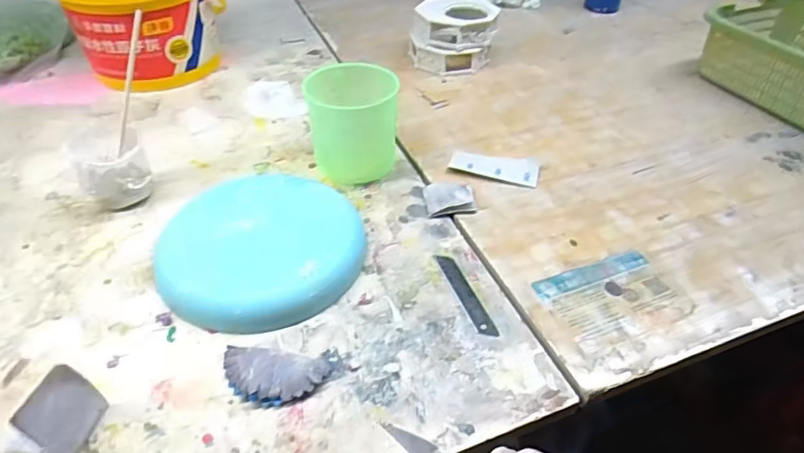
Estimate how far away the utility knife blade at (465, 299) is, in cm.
45.4
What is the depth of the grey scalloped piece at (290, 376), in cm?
38.7
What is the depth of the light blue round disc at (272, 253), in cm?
47.4
